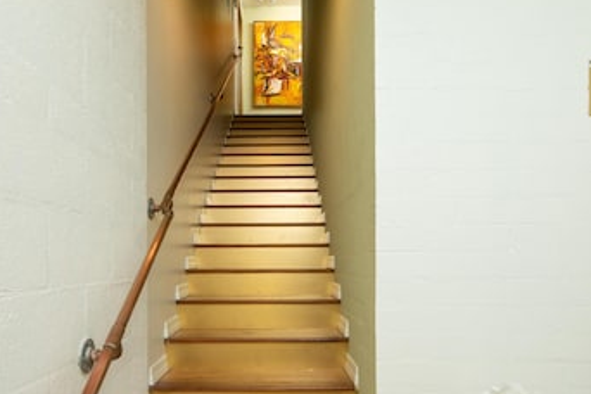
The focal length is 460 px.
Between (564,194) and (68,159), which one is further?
(564,194)

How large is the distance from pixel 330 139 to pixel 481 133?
145cm

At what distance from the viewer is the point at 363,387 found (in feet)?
6.41

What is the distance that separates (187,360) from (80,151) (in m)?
1.37

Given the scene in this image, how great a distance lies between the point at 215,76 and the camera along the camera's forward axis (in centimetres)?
448

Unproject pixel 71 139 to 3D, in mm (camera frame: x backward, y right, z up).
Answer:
(-1303, -642, 157)

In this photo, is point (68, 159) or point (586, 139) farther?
point (586, 139)

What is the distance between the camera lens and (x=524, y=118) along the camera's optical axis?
1.95 meters

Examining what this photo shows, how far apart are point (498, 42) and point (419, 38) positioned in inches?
12.6

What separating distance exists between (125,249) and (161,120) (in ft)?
2.98

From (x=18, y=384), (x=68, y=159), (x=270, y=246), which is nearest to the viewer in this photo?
(x=18, y=384)

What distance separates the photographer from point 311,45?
4.52m

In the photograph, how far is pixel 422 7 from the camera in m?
1.99

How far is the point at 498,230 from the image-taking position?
1.89 metres

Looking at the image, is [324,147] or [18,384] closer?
[18,384]

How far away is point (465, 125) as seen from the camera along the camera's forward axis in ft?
6.34

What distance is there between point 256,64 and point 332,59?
4442mm

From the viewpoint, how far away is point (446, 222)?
1.88m

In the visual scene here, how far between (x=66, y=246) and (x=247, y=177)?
9.75 ft

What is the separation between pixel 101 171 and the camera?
4.93ft

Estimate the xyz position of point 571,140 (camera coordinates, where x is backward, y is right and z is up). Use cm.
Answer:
(-194, 110, 20)

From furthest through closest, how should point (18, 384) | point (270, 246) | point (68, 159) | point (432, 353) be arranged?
point (270, 246)
point (432, 353)
point (68, 159)
point (18, 384)

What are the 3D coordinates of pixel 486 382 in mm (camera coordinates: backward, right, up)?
(-1781, 764, -755)
